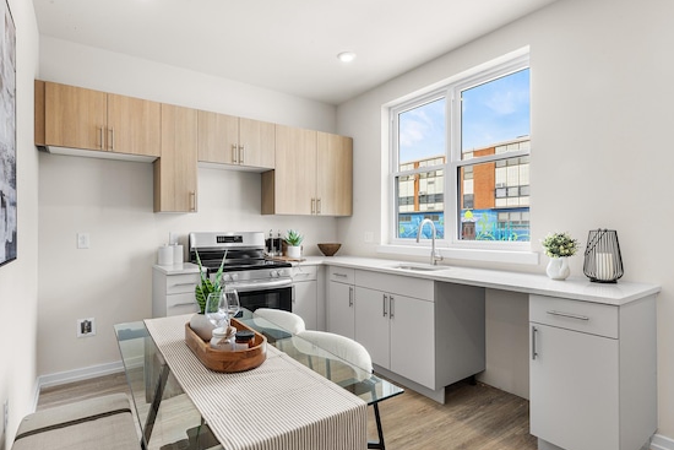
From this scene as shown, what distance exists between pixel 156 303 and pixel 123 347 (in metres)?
1.67

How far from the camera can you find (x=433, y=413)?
8.26 feet

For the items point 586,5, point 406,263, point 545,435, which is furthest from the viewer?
point 406,263

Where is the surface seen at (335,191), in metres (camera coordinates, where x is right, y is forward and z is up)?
(-0.03, 4.17, 0.37)

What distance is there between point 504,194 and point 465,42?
127 centimetres

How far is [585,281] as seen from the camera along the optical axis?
2.33 m

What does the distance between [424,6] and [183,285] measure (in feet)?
8.88

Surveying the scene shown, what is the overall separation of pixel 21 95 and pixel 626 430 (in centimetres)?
351

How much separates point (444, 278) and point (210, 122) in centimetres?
237

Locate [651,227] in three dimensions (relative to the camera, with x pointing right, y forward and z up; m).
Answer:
(1.77, 2.20, -0.02)

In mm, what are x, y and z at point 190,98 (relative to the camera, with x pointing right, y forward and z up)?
(-1395, 3506, 1194)

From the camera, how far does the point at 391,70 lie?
3618 mm

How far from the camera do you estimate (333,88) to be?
4.08 m

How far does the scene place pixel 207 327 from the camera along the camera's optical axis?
57.0 inches

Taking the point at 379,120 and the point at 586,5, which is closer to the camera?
the point at 586,5

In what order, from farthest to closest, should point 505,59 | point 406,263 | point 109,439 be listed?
point 406,263 > point 505,59 > point 109,439

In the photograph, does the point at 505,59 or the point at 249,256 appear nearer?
the point at 505,59

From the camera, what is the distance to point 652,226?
220cm

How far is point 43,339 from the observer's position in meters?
2.78

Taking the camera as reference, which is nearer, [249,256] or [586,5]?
[586,5]

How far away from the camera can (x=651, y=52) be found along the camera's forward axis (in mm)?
2236

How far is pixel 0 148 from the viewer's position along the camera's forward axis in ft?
4.02

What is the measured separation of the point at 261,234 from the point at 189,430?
294cm
